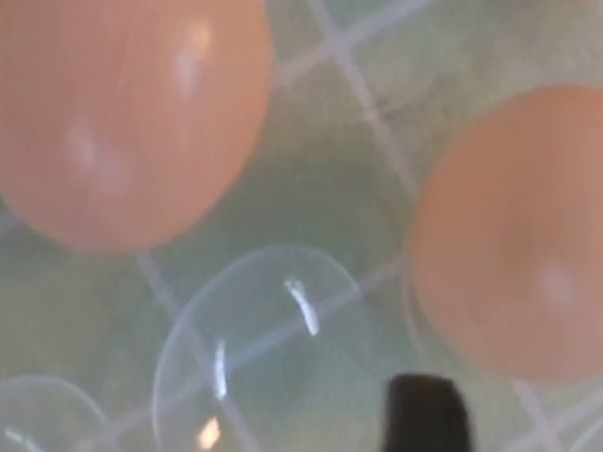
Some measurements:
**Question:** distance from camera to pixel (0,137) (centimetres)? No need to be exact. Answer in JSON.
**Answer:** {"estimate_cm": 16}

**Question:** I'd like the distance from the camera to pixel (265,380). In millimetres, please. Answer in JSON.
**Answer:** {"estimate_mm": 193}

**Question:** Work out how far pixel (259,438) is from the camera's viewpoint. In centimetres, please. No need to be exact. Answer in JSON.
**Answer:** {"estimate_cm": 19}

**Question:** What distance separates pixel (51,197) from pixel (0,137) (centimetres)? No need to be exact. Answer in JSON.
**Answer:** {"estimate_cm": 1}

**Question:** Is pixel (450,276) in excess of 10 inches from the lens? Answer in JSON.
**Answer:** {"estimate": false}

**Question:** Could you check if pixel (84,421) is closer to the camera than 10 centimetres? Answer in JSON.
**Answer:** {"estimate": false}

